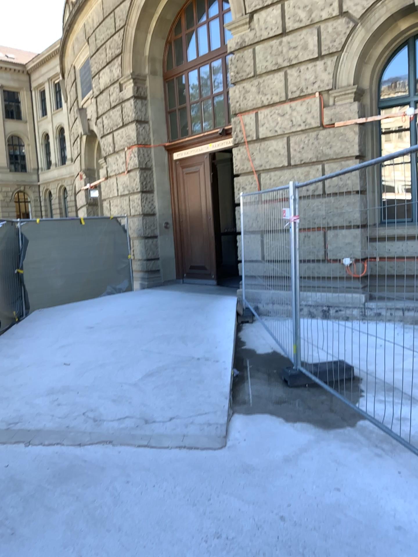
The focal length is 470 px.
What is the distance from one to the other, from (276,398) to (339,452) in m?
1.10

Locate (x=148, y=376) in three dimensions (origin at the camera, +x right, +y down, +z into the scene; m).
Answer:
(-0.63, 1.01, 4.74)

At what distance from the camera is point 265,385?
14.9ft

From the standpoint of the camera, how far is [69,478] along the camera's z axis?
2.94 m

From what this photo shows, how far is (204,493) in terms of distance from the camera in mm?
2707

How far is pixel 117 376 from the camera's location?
478 centimetres

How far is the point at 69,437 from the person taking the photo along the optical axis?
3537mm

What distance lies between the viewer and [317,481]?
2803 mm

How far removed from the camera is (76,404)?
412cm

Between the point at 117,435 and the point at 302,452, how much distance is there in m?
1.38

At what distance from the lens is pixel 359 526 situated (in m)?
2.35

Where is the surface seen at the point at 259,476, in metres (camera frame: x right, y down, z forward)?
(0.30, 1.24, 2.89)

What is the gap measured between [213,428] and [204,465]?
1.71 ft

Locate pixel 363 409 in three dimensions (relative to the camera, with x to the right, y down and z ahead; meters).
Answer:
(1.30, 1.11, 3.93)

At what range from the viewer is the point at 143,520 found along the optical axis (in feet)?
8.11
